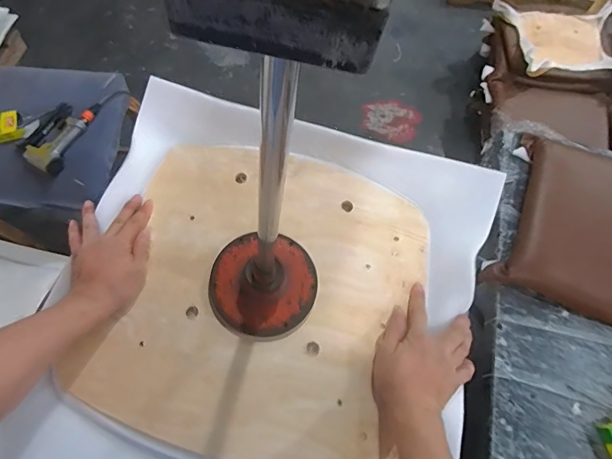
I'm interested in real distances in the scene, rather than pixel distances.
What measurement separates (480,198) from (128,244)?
511 millimetres

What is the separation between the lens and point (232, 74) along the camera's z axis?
85.34 inches

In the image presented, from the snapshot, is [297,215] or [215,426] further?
[297,215]

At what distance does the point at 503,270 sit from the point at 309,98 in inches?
62.23

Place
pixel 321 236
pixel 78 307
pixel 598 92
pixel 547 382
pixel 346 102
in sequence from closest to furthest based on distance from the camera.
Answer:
pixel 78 307 < pixel 321 236 < pixel 547 382 < pixel 598 92 < pixel 346 102

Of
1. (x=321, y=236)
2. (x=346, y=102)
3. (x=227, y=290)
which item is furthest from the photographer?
(x=346, y=102)

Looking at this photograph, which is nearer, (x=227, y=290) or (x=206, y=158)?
(x=227, y=290)

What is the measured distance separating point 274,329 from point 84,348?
0.826ft

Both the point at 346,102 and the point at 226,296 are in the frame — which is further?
the point at 346,102

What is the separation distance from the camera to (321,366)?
0.549 m

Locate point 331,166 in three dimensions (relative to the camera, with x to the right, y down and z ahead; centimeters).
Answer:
(3.8, -10.0, 66.3)

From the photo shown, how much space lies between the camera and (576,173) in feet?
3.630

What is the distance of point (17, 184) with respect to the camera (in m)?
1.084

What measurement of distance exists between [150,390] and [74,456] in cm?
10.9

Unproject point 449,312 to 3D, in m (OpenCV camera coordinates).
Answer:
(0.198, 0.117, 0.602)

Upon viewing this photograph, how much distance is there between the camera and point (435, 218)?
650 millimetres

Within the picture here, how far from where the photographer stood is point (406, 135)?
2.159 m

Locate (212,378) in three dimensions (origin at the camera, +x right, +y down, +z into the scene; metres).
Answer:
(-0.121, 0.189, 0.522)

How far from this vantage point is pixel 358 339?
0.568 m

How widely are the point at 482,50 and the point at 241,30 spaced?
249.9 cm

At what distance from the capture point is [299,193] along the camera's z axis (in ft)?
2.091

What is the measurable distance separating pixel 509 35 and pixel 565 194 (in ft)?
3.902

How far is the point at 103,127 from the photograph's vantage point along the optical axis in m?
1.159
